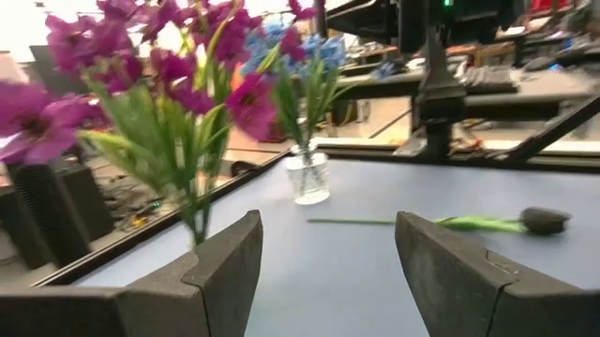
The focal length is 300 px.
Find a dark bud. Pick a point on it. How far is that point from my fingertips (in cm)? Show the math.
Where the fingertips would meet: pixel (331, 224), depth ≈ 11.0 cm
Dark bud: pixel (545, 221), depth ≈ 35.9 cm
Forward = object depth − fingertip depth = 35.9 − 11.0 = 24.9 cm
Right of the fingertips ≈ 27.9 cm
Down from the fingertips ≈ 4.1 cm
Total distance = √(forward² + right² + down²) = √(24.9² + 27.9² + 4.1²) = 37.6 cm
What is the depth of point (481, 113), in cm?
84.2
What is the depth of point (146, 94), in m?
0.201
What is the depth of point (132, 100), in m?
0.200
